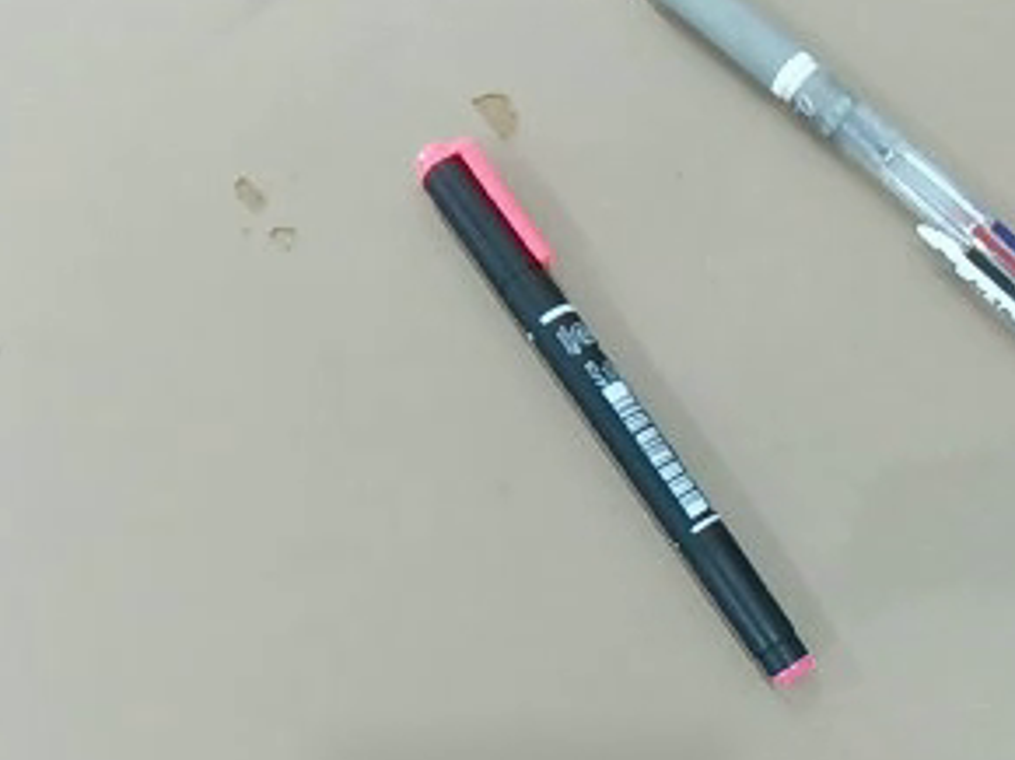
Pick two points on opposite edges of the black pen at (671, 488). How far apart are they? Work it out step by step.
Actual size ≈ 13.2 cm
Edge pixels: (437, 144), (800, 677)
Size in pixels = sqrt((800 - 437)^2 + (677 - 144)^2) = 645 px
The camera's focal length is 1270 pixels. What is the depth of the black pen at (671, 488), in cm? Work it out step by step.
Distance = focal length * actual size / size in pixels = 1270 * 13.2 / 645 = 26.0 cm
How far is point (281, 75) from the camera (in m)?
0.274
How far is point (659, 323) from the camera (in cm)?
25.4
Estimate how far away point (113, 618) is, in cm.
26.5
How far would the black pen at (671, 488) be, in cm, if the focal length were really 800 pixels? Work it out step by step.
Distance = focal length * actual size / size in pixels = 800 * 13.2 / 645 = 16.4 cm
